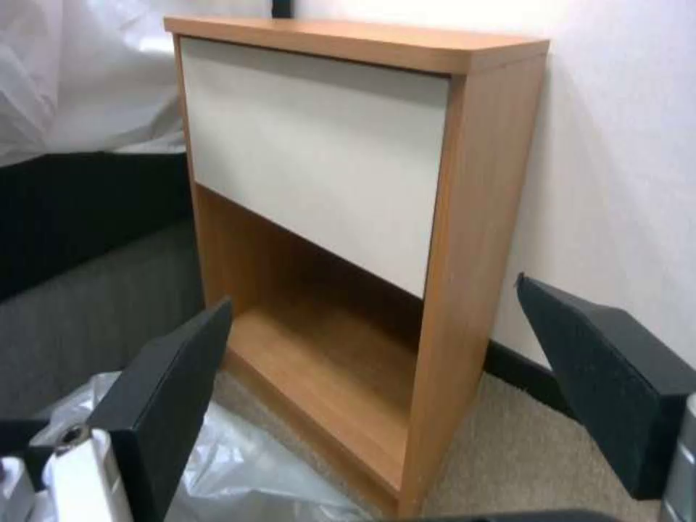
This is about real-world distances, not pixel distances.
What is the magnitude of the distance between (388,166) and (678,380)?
0.25 m

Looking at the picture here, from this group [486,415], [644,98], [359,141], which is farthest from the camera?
[486,415]

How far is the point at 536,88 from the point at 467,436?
405 millimetres

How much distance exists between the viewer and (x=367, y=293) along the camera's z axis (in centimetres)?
70.0

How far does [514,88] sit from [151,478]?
1.321 ft

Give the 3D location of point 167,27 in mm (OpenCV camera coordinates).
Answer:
(-222, -213, 423)

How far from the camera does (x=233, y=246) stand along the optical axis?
23.50 inches

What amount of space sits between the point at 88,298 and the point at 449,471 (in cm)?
59.0

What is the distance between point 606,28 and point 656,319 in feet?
1.03

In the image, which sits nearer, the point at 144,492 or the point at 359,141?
the point at 144,492

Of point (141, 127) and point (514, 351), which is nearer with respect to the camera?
point (141, 127)

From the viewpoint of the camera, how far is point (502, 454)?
21.39 inches

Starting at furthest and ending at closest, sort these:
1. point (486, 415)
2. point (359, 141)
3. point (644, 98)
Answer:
1. point (486, 415)
2. point (644, 98)
3. point (359, 141)

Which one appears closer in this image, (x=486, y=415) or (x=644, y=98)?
(x=644, y=98)

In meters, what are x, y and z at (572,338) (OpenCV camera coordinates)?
(0.062, 0.016, 0.098)

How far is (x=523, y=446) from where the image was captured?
553 mm

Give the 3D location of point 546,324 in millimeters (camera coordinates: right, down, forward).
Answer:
(61, 15, 109)

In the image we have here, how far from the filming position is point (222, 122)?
17.07 inches

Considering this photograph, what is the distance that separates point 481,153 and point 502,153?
8.8 cm

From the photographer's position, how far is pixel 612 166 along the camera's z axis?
0.48 metres

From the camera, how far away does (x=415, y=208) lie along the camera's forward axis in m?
0.31

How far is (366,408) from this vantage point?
20.07 inches

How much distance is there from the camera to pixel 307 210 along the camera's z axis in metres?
0.39
